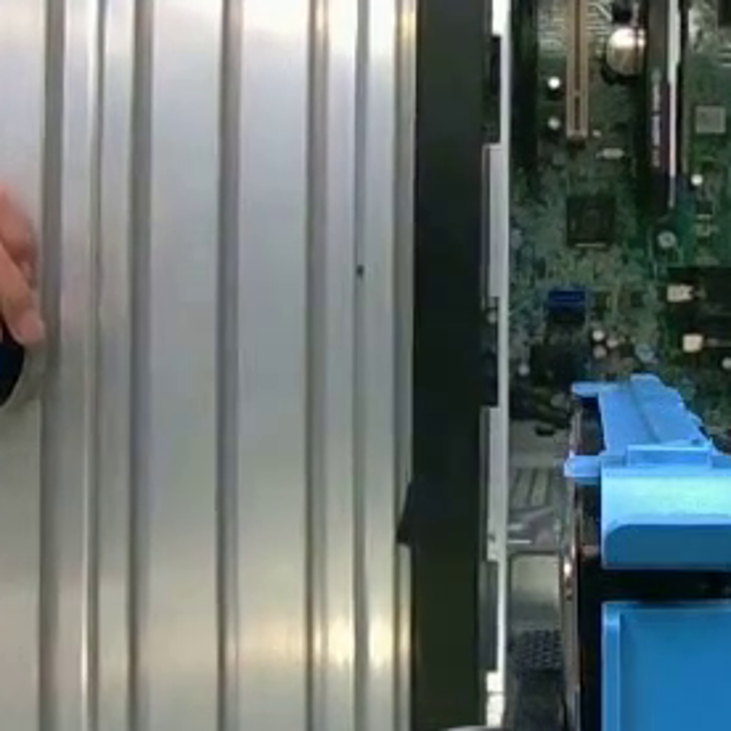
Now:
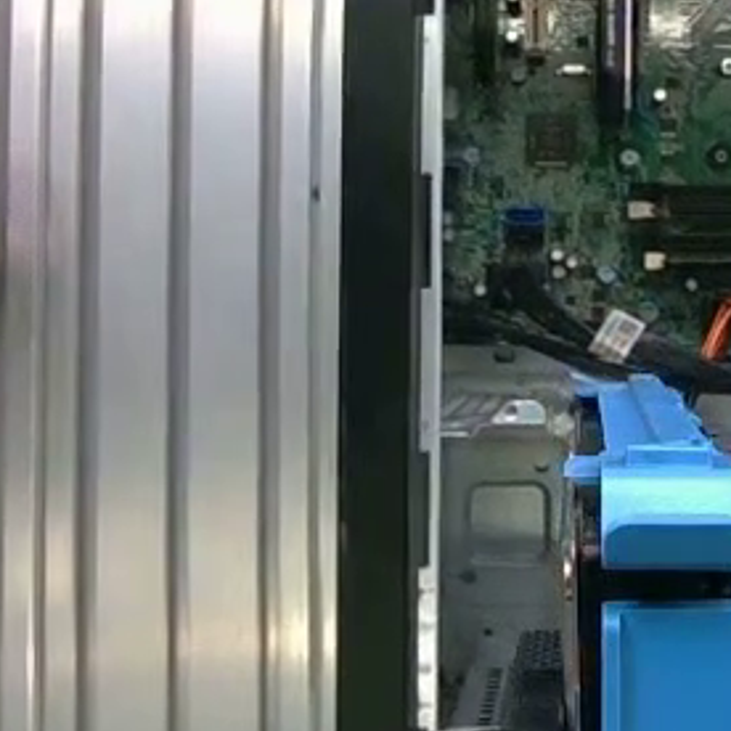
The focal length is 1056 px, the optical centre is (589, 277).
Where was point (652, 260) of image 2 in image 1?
[691, 342]
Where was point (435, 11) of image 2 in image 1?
[501, 140]
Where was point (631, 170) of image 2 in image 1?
[668, 252]
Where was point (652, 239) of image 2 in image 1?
[690, 320]
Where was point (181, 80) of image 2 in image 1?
[229, 159]
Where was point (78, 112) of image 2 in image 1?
[128, 191]
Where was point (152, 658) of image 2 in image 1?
[202, 721]
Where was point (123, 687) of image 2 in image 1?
out of view
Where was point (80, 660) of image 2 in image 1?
[132, 723]
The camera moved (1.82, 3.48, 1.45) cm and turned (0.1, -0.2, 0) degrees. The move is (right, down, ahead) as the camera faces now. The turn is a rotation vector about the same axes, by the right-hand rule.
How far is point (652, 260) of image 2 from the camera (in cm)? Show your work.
In image 1: (691, 342)
Lens distortion: small
Corrected for the turn = (691, 342) rotated by (-0.1, 0.2, 0) degrees = (695, 344)
Disparity in y = 344 - 260 = 84 px
Pixels from centre = 344 - 277 = 67 px
Depth = (focal length * move down - pixels from centre * move ahead) / disparity = (1056 * 3.48 - 67 * 1.45) / 84 = (3674.88 - 97.15) / 84 = 3577.73 / 84 = 42.6 cm
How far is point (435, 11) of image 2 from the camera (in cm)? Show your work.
In image 1: (501, 140)
Lens distortion: small
Corrected for the turn = (501, 140) rotated by (-0.1, 0.2, 0) degrees = (505, 142)
Disparity in y = 142 - 11 = 131 px
Pixels from centre = 142 - 277 = -135 px
Depth = (focal length * move down - pixels from centre * move ahead) / disparity = (1056 * 3.48 - (-135) * 1.45) / 131 = (3674.88 - (-195.75)) / 131 = 3870.63 / 131 = 29.5 cm
